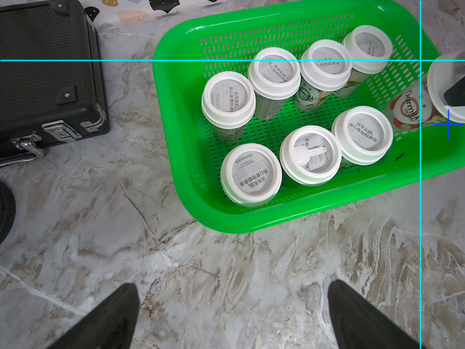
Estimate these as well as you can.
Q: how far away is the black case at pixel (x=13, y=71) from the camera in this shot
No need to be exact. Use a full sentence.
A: Measured from the camera, the black case at pixel (x=13, y=71) is 27cm away.
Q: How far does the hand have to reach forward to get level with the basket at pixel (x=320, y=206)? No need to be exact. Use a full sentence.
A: The forward offset of the basket at pixel (x=320, y=206) from the gripper's fingertips along the gripper's axis is 11cm.
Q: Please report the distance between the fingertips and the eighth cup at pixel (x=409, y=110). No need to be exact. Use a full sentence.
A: The eighth cup at pixel (x=409, y=110) sits 29cm from the gripper's fingertips.
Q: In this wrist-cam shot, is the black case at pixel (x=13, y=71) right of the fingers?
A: No
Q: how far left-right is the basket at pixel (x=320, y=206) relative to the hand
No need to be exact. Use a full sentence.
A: The horizontal offset in the image from the tool tip to the basket at pixel (x=320, y=206) is 9cm to the right.
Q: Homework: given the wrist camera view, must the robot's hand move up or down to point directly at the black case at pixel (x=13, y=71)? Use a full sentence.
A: For pointing at the black case at pixel (x=13, y=71), the required shift in the wrist image is up.
